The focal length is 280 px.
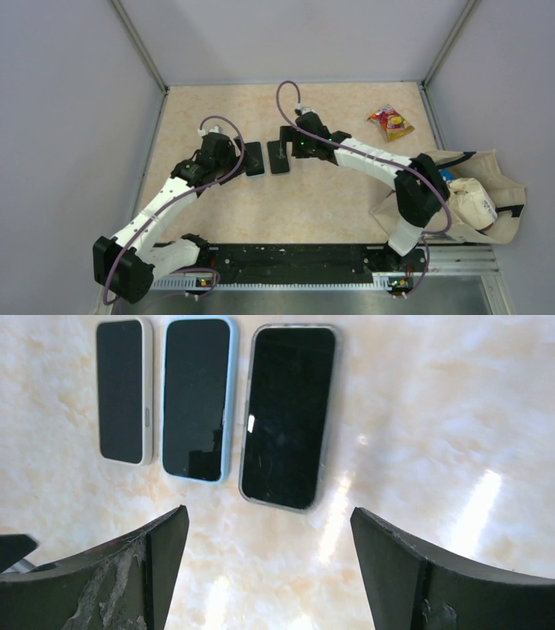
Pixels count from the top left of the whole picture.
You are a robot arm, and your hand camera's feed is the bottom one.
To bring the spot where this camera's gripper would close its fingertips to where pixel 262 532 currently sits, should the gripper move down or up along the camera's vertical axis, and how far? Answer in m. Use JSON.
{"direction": "down", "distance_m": 0.035}

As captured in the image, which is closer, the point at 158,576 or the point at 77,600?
the point at 77,600

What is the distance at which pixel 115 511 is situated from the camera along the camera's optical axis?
34.8 centimetres

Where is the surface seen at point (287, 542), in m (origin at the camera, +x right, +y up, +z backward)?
(0.009, -0.063, -0.265)

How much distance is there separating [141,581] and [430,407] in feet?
0.687

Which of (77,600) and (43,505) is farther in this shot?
(43,505)

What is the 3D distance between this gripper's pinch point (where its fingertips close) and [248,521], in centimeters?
13.4

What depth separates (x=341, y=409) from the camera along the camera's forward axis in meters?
0.229

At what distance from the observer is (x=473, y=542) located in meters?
0.207

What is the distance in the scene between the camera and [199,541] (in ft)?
1.001

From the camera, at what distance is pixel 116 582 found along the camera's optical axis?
80 millimetres

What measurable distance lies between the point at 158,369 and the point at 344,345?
0.627 feet

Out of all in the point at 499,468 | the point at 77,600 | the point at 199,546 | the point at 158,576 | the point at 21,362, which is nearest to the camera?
the point at 77,600

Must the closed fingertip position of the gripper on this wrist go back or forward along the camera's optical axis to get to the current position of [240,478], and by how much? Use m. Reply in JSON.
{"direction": "forward", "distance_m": 0.112}

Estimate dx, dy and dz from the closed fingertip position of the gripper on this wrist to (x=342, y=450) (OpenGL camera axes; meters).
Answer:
(0.057, 0.041, -0.084)

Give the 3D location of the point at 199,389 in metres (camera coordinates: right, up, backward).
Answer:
(-0.074, 0.079, -0.263)

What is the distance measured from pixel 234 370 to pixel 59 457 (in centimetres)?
28.9

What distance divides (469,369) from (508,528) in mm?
114

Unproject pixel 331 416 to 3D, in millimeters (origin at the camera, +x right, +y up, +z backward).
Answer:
(44, 47, -232)

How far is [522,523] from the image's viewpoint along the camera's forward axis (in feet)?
0.635

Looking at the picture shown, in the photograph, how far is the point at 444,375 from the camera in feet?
0.650

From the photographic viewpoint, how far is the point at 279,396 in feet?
0.775

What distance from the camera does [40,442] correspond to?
0.387 metres

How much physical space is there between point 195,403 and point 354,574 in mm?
211

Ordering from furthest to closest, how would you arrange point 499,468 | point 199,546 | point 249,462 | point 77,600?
point 199,546, point 249,462, point 499,468, point 77,600

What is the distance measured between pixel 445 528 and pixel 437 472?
0.141ft

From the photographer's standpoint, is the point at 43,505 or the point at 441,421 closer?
the point at 441,421
